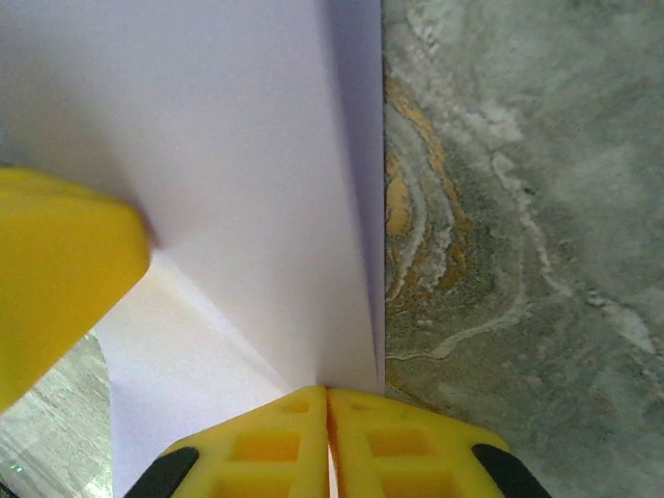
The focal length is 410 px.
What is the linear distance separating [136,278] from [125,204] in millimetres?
16

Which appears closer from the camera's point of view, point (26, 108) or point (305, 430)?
point (305, 430)

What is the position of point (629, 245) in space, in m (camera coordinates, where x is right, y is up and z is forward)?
(0.038, 0.001, 0.051)

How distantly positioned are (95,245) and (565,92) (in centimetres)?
8.1

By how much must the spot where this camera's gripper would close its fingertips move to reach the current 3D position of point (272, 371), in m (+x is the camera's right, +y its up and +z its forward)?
(-0.015, 0.007, 0.001)

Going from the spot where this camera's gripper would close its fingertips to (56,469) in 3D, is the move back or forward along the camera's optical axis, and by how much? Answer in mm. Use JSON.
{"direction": "forward", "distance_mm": 135}

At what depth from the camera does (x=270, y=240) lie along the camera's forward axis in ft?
0.253

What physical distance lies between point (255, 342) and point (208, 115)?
0.050 metres

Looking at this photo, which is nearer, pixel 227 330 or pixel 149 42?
pixel 149 42

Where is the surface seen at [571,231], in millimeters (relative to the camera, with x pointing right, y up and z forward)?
(32, 2, 54)

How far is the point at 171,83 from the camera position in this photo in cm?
7.2

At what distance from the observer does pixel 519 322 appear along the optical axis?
0.205 feet

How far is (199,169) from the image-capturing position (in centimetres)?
7.8

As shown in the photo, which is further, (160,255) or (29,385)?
(160,255)

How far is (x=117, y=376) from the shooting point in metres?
0.135

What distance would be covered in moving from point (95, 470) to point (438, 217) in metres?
0.219

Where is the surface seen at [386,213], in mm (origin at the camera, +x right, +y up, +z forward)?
(8, 6, 65)

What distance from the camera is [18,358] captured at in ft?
0.213

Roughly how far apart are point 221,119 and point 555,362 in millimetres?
68

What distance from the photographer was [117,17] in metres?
0.071

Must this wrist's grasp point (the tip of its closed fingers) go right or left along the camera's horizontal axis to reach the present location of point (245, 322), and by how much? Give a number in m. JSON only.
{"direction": "left", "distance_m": 0.021}

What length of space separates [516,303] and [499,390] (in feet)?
0.060

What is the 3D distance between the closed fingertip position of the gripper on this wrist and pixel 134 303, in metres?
0.061

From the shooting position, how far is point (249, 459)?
69 mm

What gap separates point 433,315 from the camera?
0.069 metres
